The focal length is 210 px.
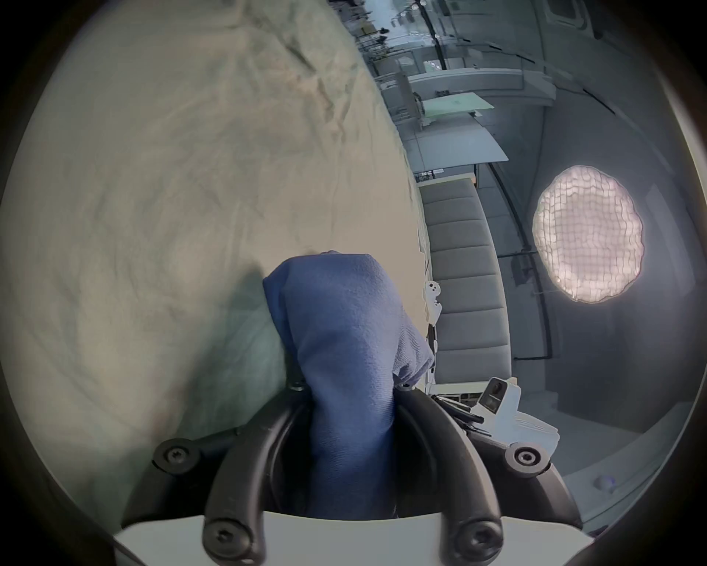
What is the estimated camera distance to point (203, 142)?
0.236 ft

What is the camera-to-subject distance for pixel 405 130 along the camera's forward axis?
315.9cm

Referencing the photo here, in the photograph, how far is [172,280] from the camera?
0.209 ft

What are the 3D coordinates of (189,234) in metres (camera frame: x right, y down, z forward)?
(-0.071, -0.021, 0.071)

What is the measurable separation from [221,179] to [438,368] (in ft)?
2.97

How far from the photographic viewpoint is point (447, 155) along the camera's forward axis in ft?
8.02

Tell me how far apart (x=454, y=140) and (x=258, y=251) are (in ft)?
11.99

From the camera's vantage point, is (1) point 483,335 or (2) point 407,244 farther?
(1) point 483,335

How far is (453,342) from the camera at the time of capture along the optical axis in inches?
31.34

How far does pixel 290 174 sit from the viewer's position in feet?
0.46

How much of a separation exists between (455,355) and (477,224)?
2.170 feet

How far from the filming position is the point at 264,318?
108mm

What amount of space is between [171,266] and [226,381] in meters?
0.06

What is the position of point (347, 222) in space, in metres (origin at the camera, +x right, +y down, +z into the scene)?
(-0.007, -0.068, 0.225)

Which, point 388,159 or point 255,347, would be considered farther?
point 388,159

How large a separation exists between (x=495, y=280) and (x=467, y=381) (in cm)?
45.7

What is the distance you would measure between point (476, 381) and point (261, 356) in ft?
2.89

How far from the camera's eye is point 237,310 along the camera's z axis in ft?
0.31

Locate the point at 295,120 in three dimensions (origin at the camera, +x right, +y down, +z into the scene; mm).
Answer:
(-51, -143, 143)

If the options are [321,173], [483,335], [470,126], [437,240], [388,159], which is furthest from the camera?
[470,126]

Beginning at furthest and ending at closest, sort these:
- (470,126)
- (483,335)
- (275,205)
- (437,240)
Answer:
(470,126), (437,240), (483,335), (275,205)

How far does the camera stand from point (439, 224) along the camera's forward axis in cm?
102.5
